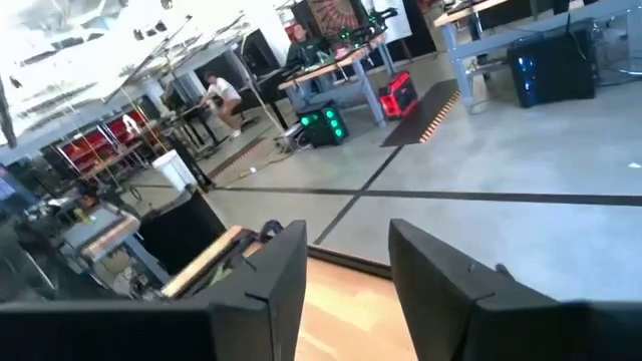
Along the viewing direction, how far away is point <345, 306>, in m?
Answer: 0.583 meters or so.
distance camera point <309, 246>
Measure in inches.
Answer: Point <309, 246> sits about 30.2 inches away.
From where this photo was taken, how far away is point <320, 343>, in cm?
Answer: It's roughly 54.1 centimeters from the lens.
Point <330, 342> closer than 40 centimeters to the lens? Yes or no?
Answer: no
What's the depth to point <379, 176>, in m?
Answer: I'd estimate 2.619 meters.
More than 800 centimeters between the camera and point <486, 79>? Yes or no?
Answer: no
